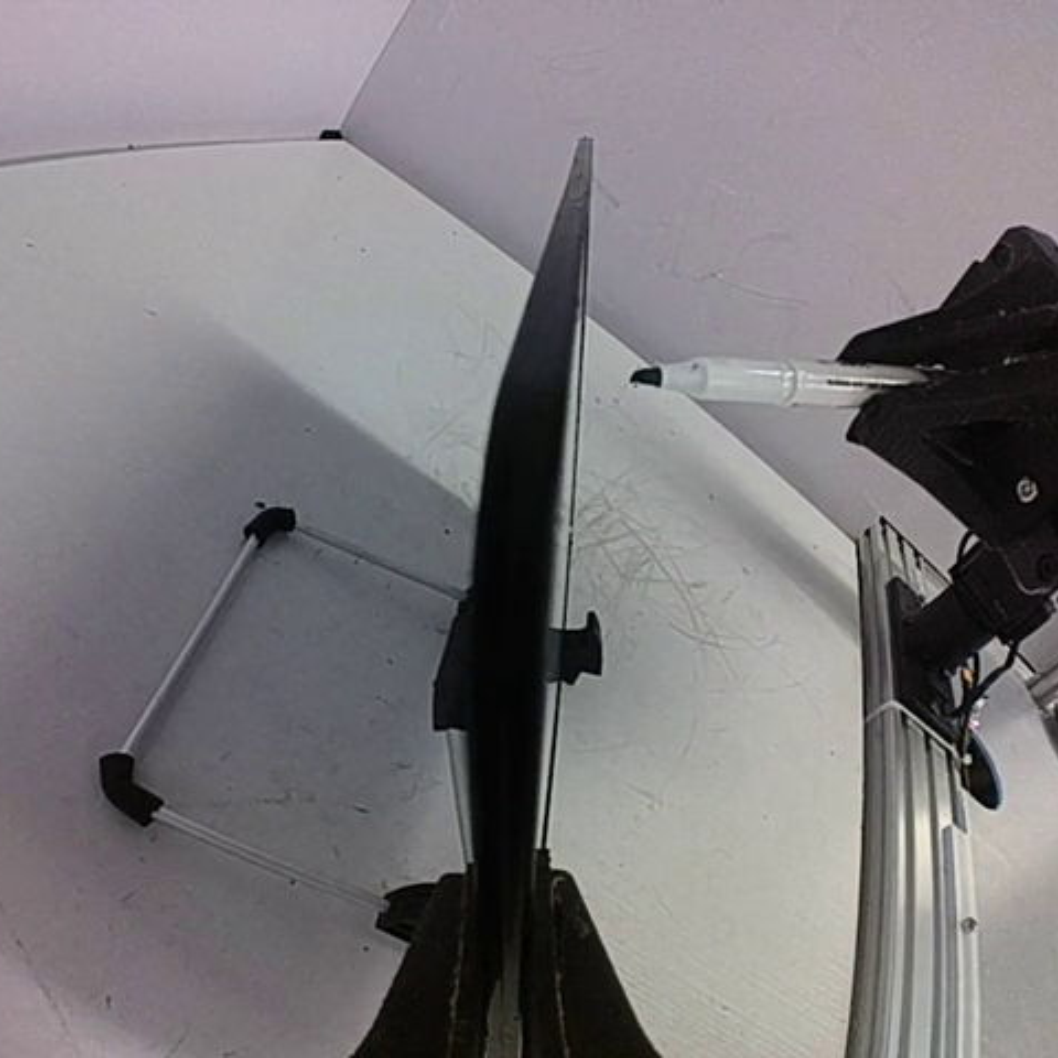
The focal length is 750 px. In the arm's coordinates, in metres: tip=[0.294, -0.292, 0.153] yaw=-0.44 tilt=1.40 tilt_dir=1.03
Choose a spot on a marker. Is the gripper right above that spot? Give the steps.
Marker: pixel (774, 382)
Going straight down, the gripper lands at: (255, 1049)
Offset right in the picture: about 0.028 m
Offset up in the picture: about 0.085 m
Picture right, in the arm's axes = (cos(yaw), sin(yaw)) = (cos(-0.44), sin(-0.44)) = (0.905, -0.426)
Picture up, in the arm's axes = (-sin(yaw), cos(yaw)) = (0.426, 0.905)
Move = offset right * picture right + offset up * picture up = 0.028 * (0.905, -0.426) + 0.085 * (0.426, 0.905) = (0.062, 0.065) m
Goal = tip + move = (0.294, -0.292) + (0.062, 0.065) = (0.356, -0.227) m
Length of the move = sqrt(0.062^2 + 0.065^2) = 0.090 m
Lined up (within 0.02 m)? 0.090 >= 0.02, so no
